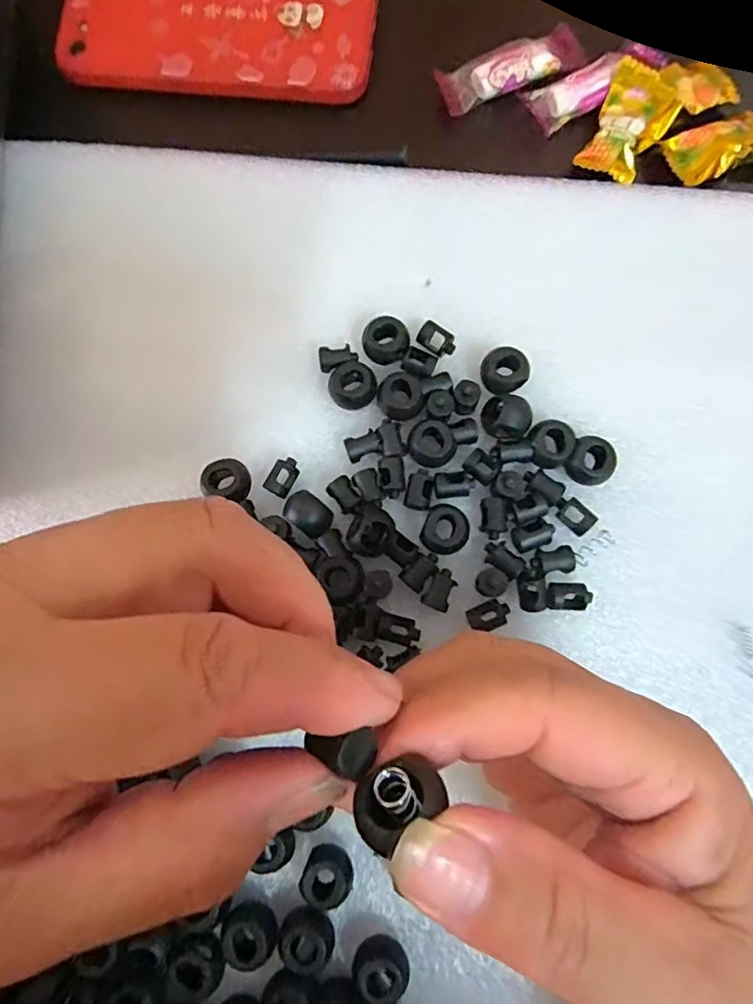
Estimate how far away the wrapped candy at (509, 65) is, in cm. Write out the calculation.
Edge pixels: (441, 96), (579, 42)
Physical span ≈ 6.5 cm
Span in the image = sqrt((579 - 441)^2 + (96 - 42)^2) = 148 px
Focal length ≈ 560 px
Depth = focal length * physical span / span in the image = 560 * 6.5 / 148 = 24.6 cm
